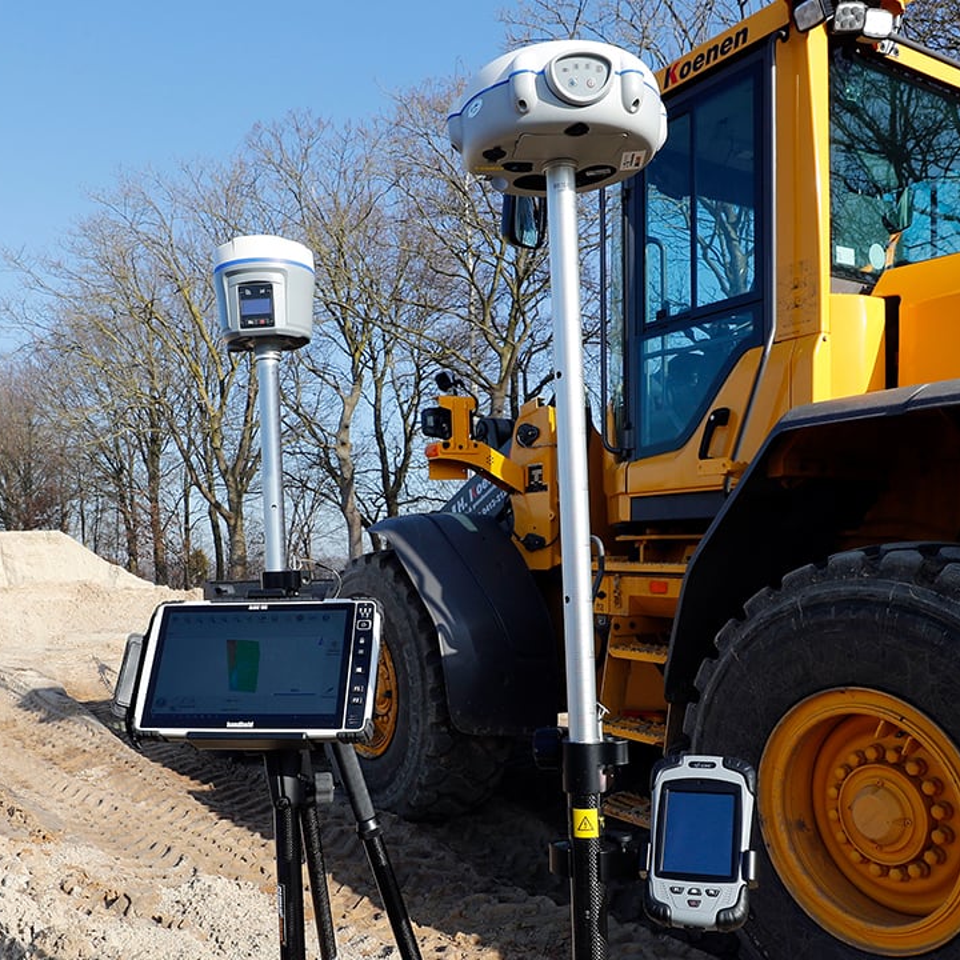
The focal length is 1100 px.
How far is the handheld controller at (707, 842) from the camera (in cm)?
191.2
